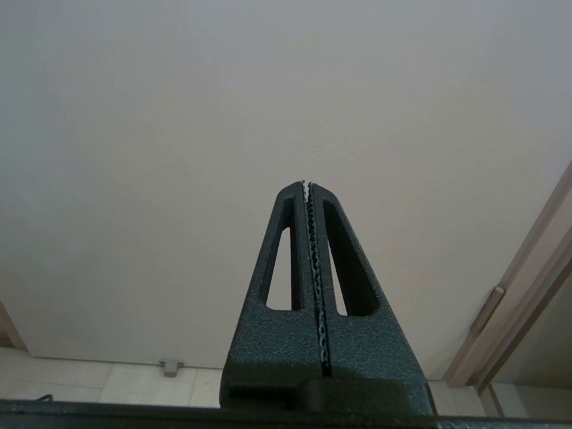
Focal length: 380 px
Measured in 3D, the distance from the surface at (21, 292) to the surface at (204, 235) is 40 cm.
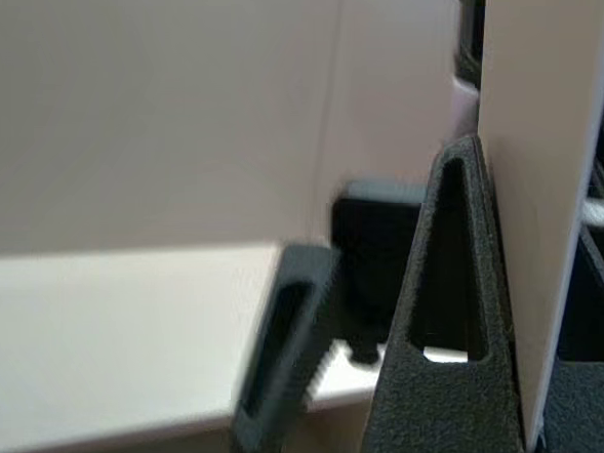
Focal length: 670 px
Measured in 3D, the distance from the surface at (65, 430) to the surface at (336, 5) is 72 cm.
